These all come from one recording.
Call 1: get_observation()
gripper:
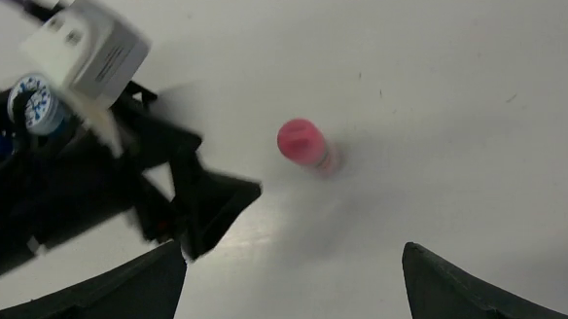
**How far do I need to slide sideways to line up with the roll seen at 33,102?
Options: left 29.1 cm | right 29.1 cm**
left 29.1 cm

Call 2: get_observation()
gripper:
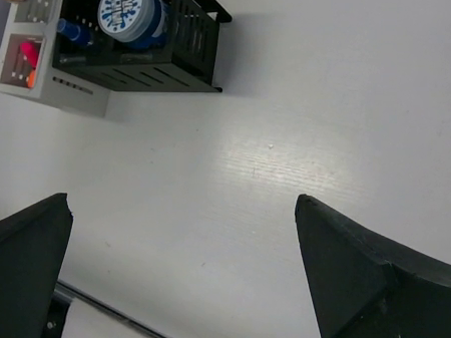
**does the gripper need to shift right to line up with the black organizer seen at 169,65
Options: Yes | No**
No

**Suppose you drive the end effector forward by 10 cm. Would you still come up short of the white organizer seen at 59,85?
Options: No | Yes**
Yes

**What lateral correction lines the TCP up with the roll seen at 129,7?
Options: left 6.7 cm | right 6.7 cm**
left 6.7 cm

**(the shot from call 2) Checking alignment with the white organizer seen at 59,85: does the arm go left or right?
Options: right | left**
left

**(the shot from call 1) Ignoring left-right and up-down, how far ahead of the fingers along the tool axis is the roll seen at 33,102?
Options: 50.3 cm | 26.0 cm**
26.0 cm

